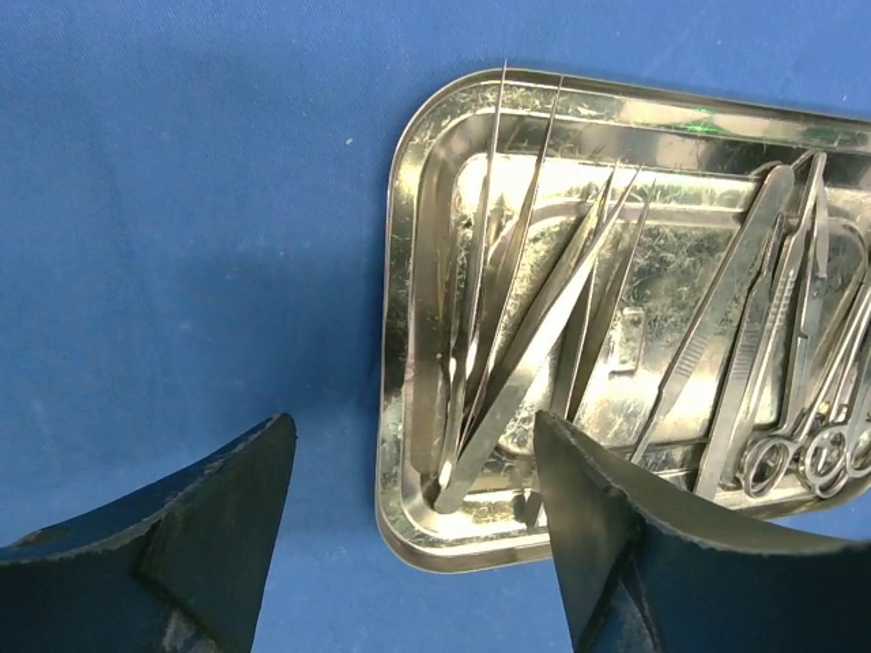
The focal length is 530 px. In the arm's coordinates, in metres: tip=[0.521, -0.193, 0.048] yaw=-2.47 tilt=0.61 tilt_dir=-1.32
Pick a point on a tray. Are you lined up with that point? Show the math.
Tray: at (702, 146)
Where the gripper would land, going straight down: (399, 391)
Error right in the image: about 0.102 m
Error up in the image: about 0.076 m
Image right, in the arm's axes = (cos(yaw), sin(yaw)) = (cos(-2.47), sin(-2.47)) = (-0.783, -0.622)
Image up, in the arm's axes = (-sin(yaw), cos(yaw)) = (0.622, -0.783)
Move = error right * image right + error up * image up = 0.102 * (-0.783, -0.622) + 0.076 * (0.622, -0.783) = (-0.033, -0.123) m
New position = tip + move = (0.521, -0.193) + (-0.033, -0.123) = (0.488, -0.316) m
Distance to move = sqrt((-0.033)^2 + (-0.123)^2) = 0.127 m
Lined up (within 0.02 m)? 0.127 >= 0.02, so no
